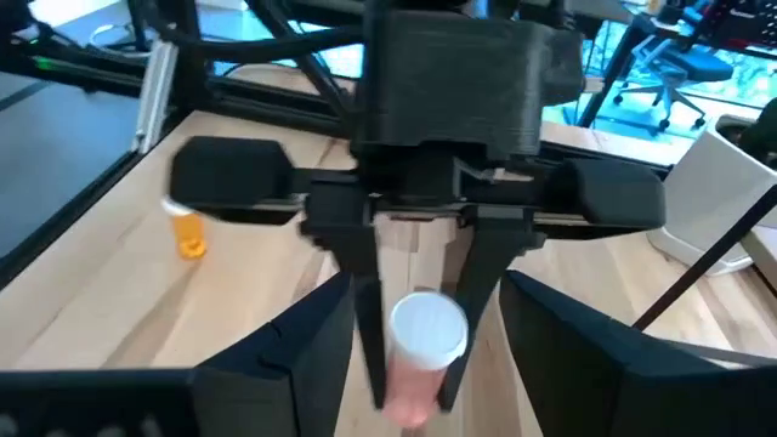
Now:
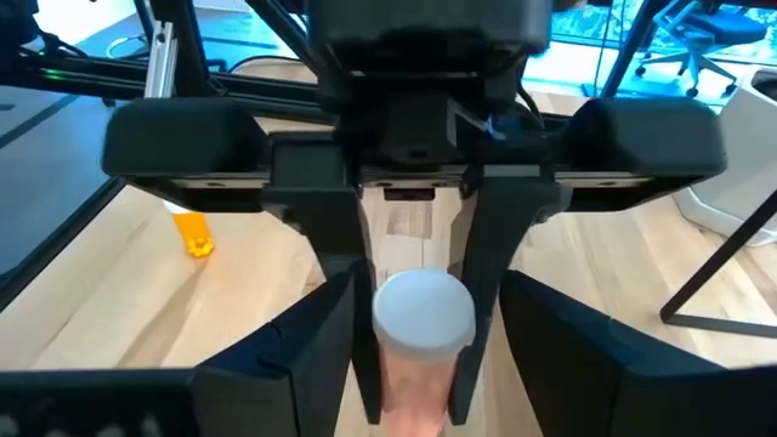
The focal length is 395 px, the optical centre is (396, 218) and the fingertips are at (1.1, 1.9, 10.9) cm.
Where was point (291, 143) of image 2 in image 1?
[323, 183]
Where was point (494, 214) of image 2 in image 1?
[487, 248]
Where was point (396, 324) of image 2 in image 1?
[405, 336]
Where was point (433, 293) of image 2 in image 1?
[435, 312]
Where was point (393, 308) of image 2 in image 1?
[404, 324]
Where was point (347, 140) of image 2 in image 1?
[370, 181]
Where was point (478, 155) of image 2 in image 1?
[475, 198]
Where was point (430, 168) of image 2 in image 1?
[434, 205]
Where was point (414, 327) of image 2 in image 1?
[419, 339]
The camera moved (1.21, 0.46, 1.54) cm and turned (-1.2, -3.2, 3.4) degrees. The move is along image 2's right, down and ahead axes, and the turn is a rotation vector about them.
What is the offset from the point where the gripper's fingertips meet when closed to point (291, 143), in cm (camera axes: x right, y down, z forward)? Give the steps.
Same point in image 1: (323, 183)
Lens distortion: small
Without the rotation = (323, 183) rotated by (1.2, 3.2, -3.4) degrees = (343, 179)
Disparity in x = 343 - 291 = 52 px
Pixels from centre = 343 - 396 = -53 px
Depth = (focal length · move right - pixels from centre · move ahead) / disparity = (395 · 1.21 - (-53) · 1.54) / 52 = (477.95 - (-81.62)) / 52 = 559.57 / 52 = 10.8 cm
Right of the camera = (x - centre x) · depth / focal length = (291 - 396) · 10.8 / 395 = -2.9 cm
Down from the camera = (y - centre y) · depth / focal length = (143 - 218) · 10.8 / 395 = -2.1 cm
Offset = (right, down, depth) - fingertips = (-2.9, -2.1, 10.8) - (1.1, 1.9, 10.9) = (-4.0, -4.0, -0.1) cm
Between the fingers? no
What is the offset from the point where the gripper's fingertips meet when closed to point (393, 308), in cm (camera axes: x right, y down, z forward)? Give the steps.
Same point in image 1: (404, 324)
Lens distortion: small
Without the rotation = (404, 324) rotated by (1.2, 3.2, -3.4) degrees = (432, 314)
Disparity in x = 432 - 393 = 39 px
Pixels from centre = 432 - 396 = 36 px
Depth = (focal length · move right - pixels from centre · move ahead) / disparity = (395 · 1.21 - 36 · 1.54) / 39 = (477.95 - 55.44) / 39 = 422.51 / 39 = 10.8 cm
Right of the camera = (x - centre x) · depth / focal length = (393 - 396) · 10.8 / 395 = -0.1 cm
Down from the camera = (y - centre y) · depth / focal length = (308 - 218) · 10.8 / 395 = 2.5 cm
Offset = (right, down, depth) - fingertips = (-0.1, 2.5, 10.8) - (1.1, 1.9, 10.9) = (-1.2, 0.6, -0.1) cm
Between the fingers? yes
